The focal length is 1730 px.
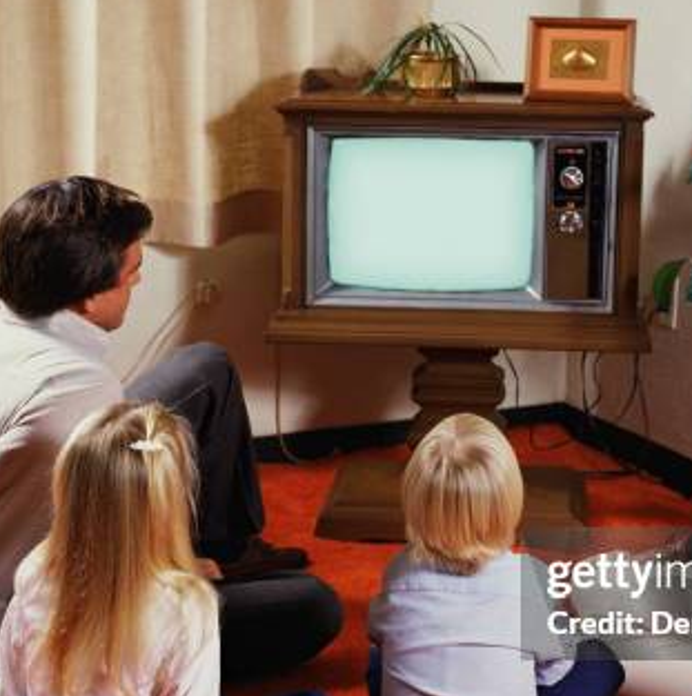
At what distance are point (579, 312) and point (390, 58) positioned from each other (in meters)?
0.64

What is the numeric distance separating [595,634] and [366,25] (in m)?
1.60

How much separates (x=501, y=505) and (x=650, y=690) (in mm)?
515

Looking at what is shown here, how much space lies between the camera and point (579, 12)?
157 inches

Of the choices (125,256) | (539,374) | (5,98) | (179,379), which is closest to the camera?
(125,256)

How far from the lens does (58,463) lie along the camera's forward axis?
196 centimetres

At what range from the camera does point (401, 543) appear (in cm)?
344

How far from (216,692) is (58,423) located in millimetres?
449

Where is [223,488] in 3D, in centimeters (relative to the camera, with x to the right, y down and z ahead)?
(-21, 24, 301)

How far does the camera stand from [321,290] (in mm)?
3347

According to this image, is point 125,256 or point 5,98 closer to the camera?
point 125,256

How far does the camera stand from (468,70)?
3.85 m

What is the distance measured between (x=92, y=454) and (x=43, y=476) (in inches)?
13.9

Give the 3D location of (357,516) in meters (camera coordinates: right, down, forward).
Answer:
(0.02, 0.34, 3.47)

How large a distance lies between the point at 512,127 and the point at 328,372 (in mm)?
935

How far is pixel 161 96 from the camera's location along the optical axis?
3.63 metres

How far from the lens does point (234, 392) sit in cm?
295

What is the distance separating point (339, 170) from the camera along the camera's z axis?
10.9 ft

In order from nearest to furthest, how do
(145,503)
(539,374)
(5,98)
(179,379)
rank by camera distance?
1. (145,503)
2. (179,379)
3. (5,98)
4. (539,374)

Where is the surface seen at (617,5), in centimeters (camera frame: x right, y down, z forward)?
(61, -77, 387)

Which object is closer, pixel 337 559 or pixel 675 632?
pixel 675 632

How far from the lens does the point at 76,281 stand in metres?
2.38

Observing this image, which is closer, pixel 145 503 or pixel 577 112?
pixel 145 503
